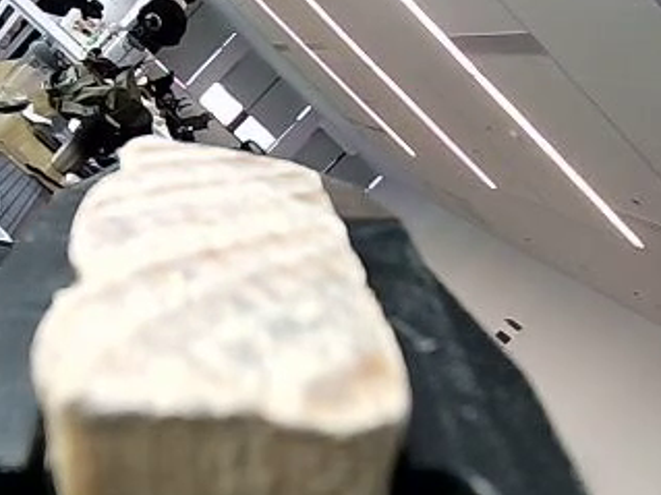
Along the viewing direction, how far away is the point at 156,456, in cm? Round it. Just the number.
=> 5
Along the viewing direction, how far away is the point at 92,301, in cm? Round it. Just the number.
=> 6
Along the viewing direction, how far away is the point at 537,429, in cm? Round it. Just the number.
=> 6
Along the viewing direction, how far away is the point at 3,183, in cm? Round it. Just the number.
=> 98
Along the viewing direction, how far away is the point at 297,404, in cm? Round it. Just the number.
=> 6
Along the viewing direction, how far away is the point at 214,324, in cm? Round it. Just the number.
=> 6
